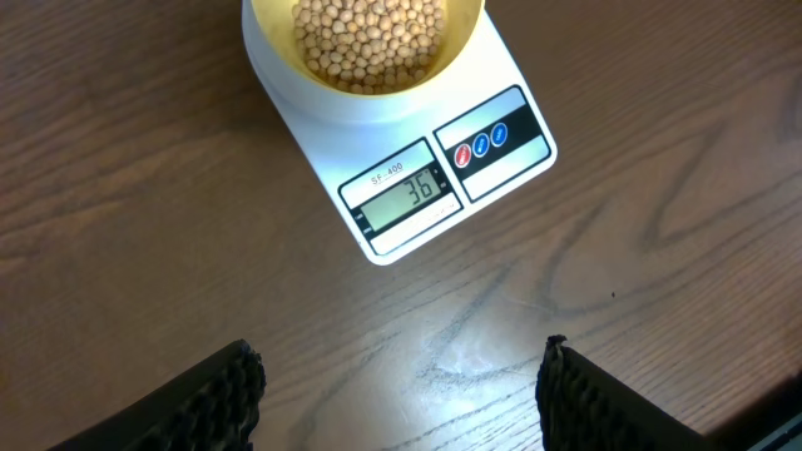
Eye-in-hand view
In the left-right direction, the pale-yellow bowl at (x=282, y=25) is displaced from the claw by 67 millimetres left.
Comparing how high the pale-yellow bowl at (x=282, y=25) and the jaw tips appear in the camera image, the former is higher.
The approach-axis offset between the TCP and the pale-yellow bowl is 179 millimetres.
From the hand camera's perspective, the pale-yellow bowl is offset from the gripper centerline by 73 millimetres up.
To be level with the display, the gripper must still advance 183 millimetres.
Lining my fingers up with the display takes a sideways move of 9 millimetres right.
